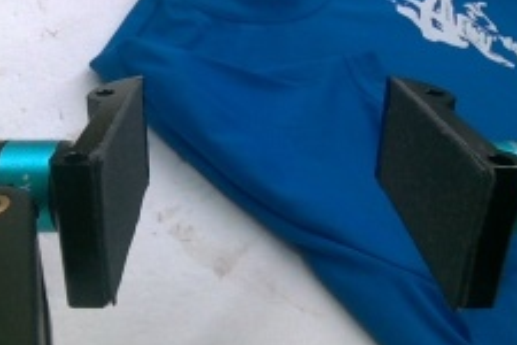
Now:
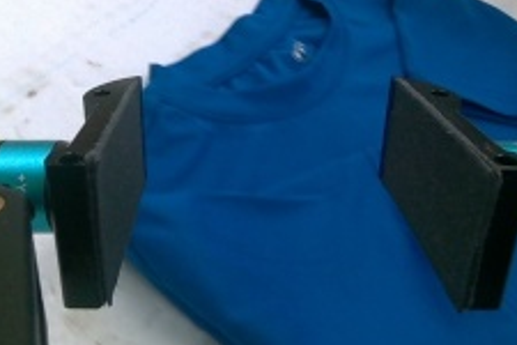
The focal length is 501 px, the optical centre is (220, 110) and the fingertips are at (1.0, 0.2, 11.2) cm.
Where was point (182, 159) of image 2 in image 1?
[183, 39]
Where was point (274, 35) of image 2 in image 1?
out of view
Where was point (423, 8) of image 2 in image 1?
out of view
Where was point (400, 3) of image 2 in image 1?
out of view
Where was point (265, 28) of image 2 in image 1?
out of view
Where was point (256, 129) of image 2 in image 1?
[249, 28]
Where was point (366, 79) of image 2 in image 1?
[351, 6]
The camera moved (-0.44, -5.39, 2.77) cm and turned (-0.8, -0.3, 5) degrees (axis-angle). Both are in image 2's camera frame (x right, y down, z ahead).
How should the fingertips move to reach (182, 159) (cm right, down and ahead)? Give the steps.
Same point in image 1: (183, 39)
Lens distortion: small
Corrected for the turn = (183, 39) rotated by (0.8, 0.3, -5) degrees = (179, 35)
Disparity in y = 35 - 159 = -124 px
Pixels from centre = 35 - 110 = -75 px
Depth = (focal length * move down - pixels from centre * move ahead) / disparity = (501 * (-5.39) - (-75) * 2.77) / (-124) = (-2700.39 - (-207.75)) / (-124) = -2492.64 / (-124) = 20.1 cm
Right of the camera = (x - centre x) * depth / focal length = (182 - 220) * 20.1 / 501 = -1.5 cm
Down from the camera = (y - centre y) * depth / focal length = (159 - 110) * 20.1 / 501 = 2.0 cm
Offset = (right, down, depth) - fingertips = (-1.5, 2.0, 20.1) - (1.0, 0.2, 11.2) = (-2.5, 1.8, 8.9) cm
Is that point where the fingertips would close? no
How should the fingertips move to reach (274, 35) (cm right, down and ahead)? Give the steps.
Same point in image 1: out of view, so can't triangulate
Depth ≈ 26.7 cm
Right of the camera = (x - centre x) * depth / focal length = (274 - 220) * 26.7 / 501 = 2.9 cm
Down from the camera = (y - centre y) * depth / focal length = (35 - 110) * 26.7 / 501 = -4.0 cm
Offset = (right, down, depth) - fingertips = (2.9, -4.0, 26.7) - (1.0, 0.2, 11.2) = (1.9, -4.2, 15.5) cm
Is that point where the fingertips would close? no
